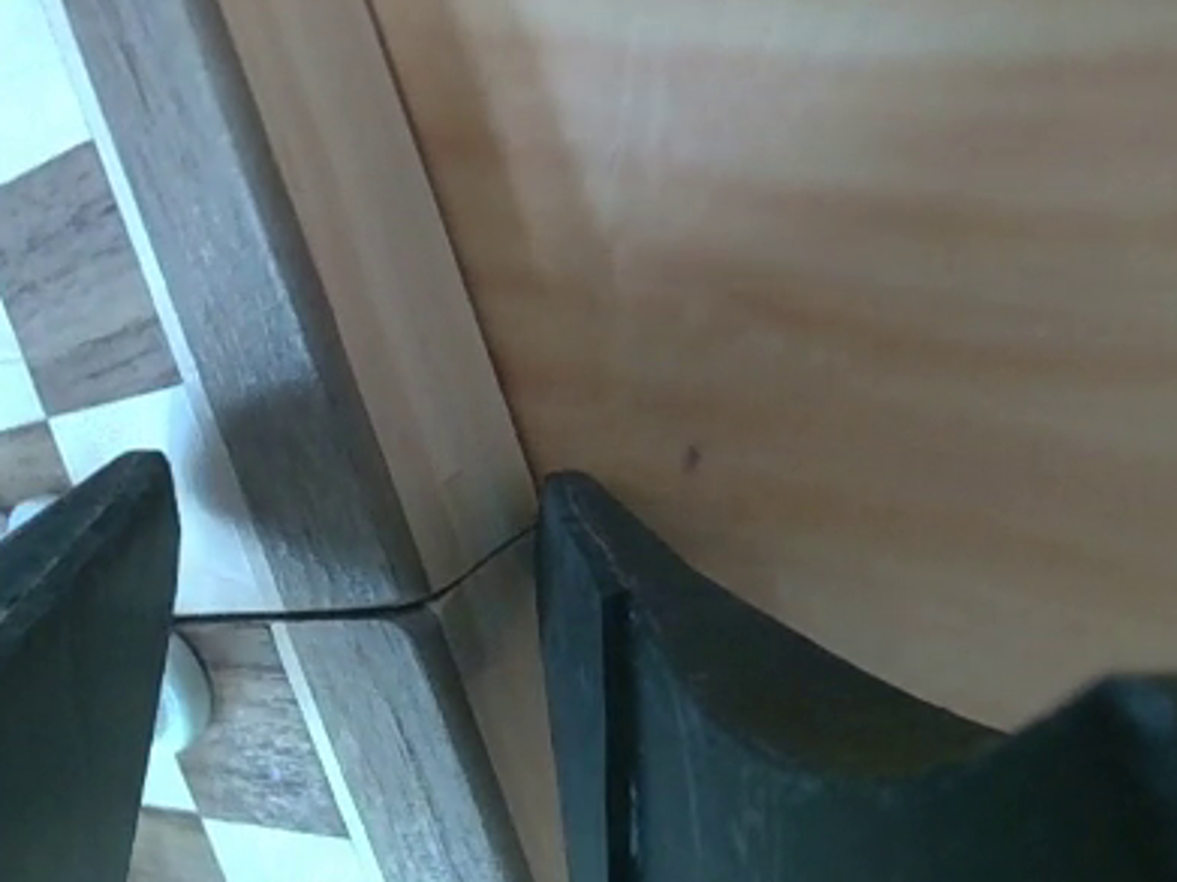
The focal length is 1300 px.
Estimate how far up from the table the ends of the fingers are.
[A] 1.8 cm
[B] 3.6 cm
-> A
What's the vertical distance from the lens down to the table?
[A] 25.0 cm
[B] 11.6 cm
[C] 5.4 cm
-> B
